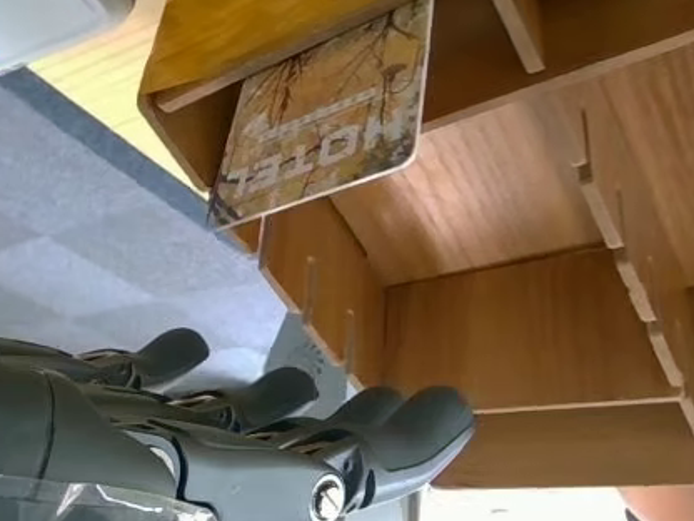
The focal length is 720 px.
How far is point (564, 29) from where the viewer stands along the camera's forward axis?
0.153m

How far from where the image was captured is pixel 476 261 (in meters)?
0.256

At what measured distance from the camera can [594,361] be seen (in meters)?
0.220

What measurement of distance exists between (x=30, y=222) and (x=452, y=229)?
6.836 feet

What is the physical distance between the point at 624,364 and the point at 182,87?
0.146 meters

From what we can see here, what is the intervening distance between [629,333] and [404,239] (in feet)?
0.258

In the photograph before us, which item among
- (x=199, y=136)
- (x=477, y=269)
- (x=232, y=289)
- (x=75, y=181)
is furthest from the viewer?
(x=232, y=289)

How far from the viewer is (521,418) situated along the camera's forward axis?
0.829ft

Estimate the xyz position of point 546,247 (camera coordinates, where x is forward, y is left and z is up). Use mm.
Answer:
(245, -65, 4)

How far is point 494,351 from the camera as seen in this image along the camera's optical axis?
0.785ft

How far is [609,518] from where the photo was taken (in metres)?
3.462

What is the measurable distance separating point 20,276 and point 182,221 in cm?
84.9

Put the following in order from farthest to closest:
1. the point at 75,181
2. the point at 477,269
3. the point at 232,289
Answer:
the point at 232,289 → the point at 75,181 → the point at 477,269

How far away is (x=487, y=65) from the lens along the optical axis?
0.160 metres

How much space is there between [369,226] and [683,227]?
98 millimetres

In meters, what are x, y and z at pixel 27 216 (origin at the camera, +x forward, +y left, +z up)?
(2.052, 0.949, 0.131)

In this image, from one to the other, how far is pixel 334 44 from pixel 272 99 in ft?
0.060

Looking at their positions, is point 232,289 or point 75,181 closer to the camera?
point 75,181

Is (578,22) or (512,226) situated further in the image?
(512,226)

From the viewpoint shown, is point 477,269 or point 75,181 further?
point 75,181

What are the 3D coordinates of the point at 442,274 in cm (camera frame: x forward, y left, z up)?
(26.5, -3.4, -0.5)

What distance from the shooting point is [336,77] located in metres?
0.149

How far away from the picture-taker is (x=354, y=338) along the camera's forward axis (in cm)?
24.9
